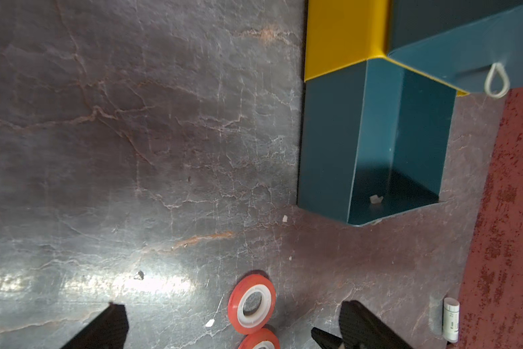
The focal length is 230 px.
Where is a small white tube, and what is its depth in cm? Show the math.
Location: (451, 305)
Opposite edges: (449, 341), (451, 298)
Apparent size = sqrt((451 - 449)^2 + (341 - 298)^2) = 43 px
Actual size ≈ 10.1 cm
Distance = focal length * actual size / apparent size = 230 * 10.1 / 43 = 54.0 cm
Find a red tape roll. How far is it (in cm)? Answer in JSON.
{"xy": [246, 323], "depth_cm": 21.8}
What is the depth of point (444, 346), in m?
0.56
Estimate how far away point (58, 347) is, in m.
0.14
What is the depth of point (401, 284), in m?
0.39
